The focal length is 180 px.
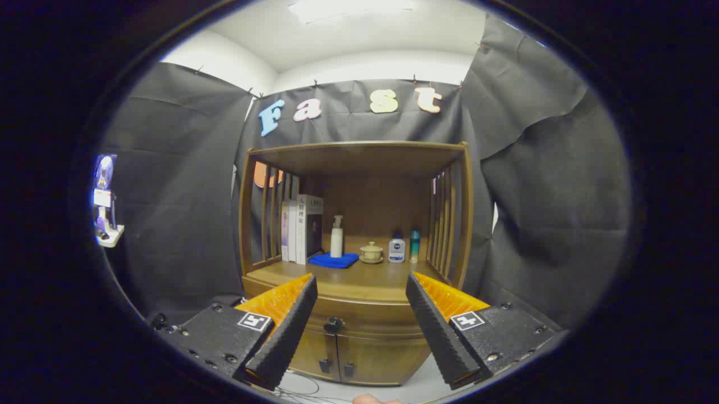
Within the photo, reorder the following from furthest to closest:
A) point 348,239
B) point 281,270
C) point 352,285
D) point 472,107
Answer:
1. point 472,107
2. point 348,239
3. point 281,270
4. point 352,285

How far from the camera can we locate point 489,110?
68.7cm

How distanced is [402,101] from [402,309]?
1276 millimetres

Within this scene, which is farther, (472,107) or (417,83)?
(417,83)

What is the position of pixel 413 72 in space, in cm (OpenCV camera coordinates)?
(43.5, -122.5, 105.9)

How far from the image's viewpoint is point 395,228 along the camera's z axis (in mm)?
668

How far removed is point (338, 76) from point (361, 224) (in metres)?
1.435

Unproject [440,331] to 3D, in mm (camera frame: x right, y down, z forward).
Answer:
(40, 75, 60)

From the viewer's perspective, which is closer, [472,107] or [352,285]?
[352,285]

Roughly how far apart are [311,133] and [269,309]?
122.4 centimetres

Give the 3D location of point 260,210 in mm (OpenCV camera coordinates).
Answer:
(-651, 61, 1067)

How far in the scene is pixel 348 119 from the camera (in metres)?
1.081

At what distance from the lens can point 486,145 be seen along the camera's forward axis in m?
0.781

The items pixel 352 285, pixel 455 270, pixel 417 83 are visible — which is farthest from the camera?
pixel 417 83

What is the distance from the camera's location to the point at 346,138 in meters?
1.072

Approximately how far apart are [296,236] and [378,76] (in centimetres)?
144.8

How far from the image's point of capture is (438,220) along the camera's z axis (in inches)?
20.59

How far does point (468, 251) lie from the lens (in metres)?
0.292

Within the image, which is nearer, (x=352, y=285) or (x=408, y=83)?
(x=352, y=285)

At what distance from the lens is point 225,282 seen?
0.925m

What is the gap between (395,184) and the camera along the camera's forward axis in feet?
2.229

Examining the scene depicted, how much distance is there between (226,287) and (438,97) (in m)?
2.195

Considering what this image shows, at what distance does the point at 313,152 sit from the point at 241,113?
1.292 meters
